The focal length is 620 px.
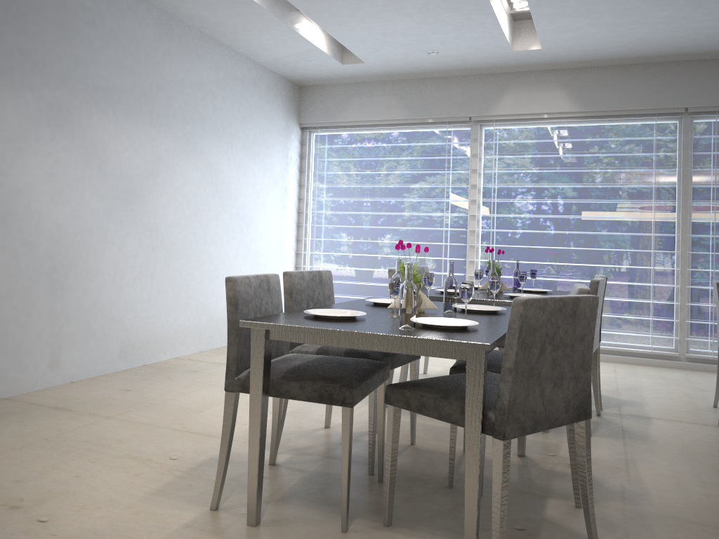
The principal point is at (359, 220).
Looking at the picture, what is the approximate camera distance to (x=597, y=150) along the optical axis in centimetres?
545

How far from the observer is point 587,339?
1854 millimetres

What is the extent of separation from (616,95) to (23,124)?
4456 millimetres

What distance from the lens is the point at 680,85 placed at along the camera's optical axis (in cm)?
508

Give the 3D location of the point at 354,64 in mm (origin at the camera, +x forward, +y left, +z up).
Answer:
(5557, 47, 1395)

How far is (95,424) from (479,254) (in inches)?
147

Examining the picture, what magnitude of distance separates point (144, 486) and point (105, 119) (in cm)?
249

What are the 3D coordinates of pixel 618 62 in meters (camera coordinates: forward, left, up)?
(5.18, -2.16, 1.32)

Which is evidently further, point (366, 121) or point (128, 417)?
point (366, 121)

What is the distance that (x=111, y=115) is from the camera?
13.0 ft

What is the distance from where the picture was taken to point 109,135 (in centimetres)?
396

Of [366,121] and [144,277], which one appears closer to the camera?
[144,277]

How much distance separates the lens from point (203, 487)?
7.25 ft

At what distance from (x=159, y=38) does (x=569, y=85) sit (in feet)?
11.2

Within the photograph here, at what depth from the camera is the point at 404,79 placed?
597 centimetres

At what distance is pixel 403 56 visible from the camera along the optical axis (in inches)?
207

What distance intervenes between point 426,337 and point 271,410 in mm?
1801

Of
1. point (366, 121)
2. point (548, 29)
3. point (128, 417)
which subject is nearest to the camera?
point (128, 417)

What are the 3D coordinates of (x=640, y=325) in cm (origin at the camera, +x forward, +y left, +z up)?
(525, -237, -88)

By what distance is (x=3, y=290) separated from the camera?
3.29m

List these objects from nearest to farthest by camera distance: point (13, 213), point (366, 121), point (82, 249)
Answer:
1. point (13, 213)
2. point (82, 249)
3. point (366, 121)

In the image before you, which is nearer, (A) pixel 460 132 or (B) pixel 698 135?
(B) pixel 698 135

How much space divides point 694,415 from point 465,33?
9.70ft
